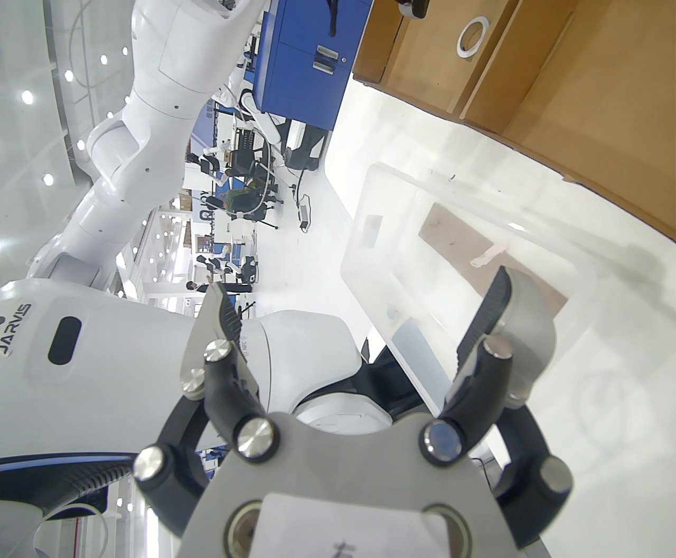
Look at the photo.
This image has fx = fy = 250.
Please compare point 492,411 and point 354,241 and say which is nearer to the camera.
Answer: It's point 492,411.
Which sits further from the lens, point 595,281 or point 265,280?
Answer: Point 265,280.
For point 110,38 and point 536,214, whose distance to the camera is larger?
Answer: The farther one is point 110,38.
